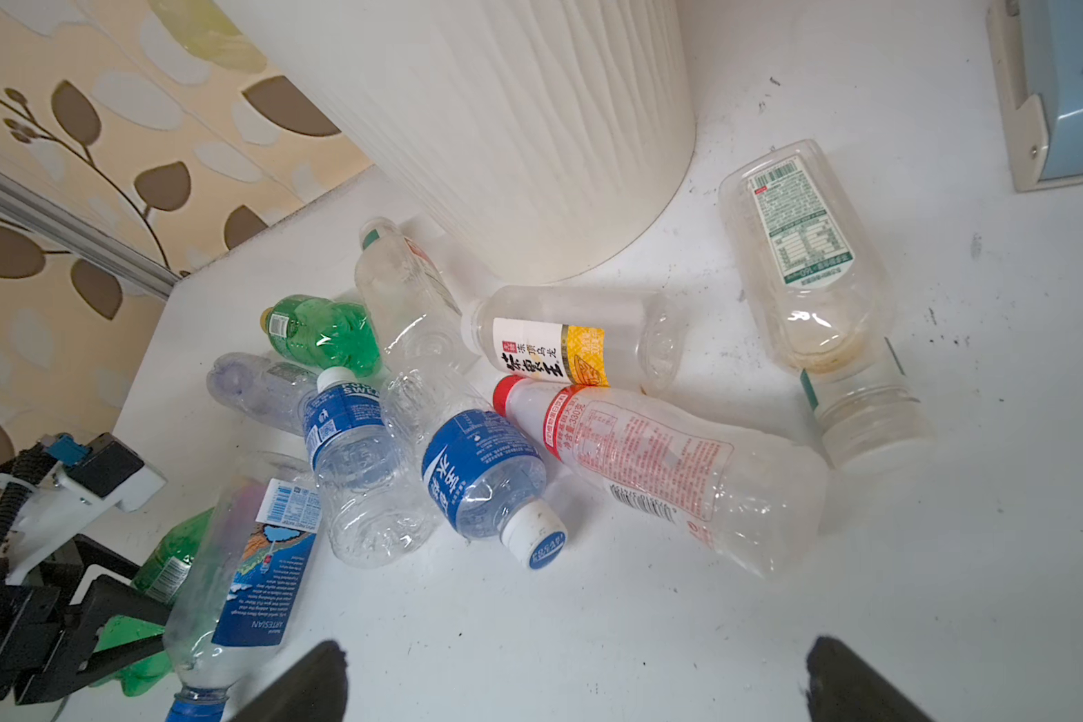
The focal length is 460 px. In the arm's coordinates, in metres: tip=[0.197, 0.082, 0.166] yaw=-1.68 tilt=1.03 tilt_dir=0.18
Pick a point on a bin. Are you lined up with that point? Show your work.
Bin: pixel (510, 123)
Spot straight below the gripper: (717, 668)
Offset right in the picture ≈ -0.051 m
Offset up in the picture ≈ 0.244 m
Picture right, in the arm's axes = (cos(yaw), sin(yaw)) = (cos(-1.68), sin(-1.68)) = (-0.109, -0.994)
Picture up, in the arm's axes = (-sin(yaw), cos(yaw)) = (0.994, -0.109)
Move = offset right × picture right + offset up × picture up = -0.051 × (-0.109, -0.994) + 0.244 × (0.994, -0.109) = (0.248, 0.024) m
Target = tip + move = (0.197, 0.082) + (0.248, 0.024) = (0.445, 0.106) m
Length of the move = √(0.248² + 0.024²) = 0.249 m
Lined up (within 0.02 m)? 0.249 ≥ 0.02, so no
